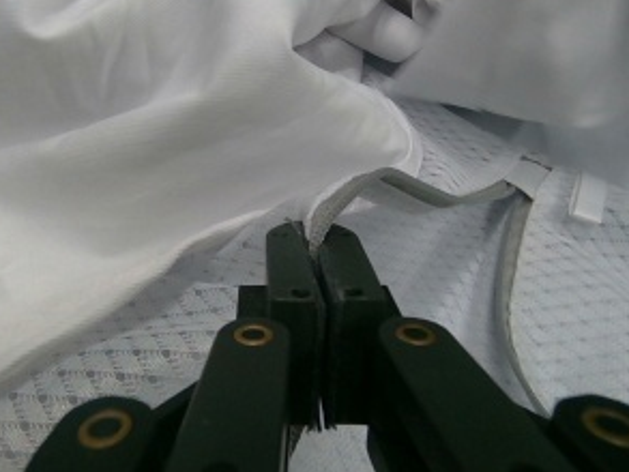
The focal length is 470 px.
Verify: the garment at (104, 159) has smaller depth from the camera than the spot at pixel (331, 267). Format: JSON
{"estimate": false}

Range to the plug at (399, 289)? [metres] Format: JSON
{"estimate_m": null}

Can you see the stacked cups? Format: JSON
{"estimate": false}

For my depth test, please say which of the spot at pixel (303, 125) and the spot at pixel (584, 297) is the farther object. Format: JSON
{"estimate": "spot at pixel (584, 297)"}

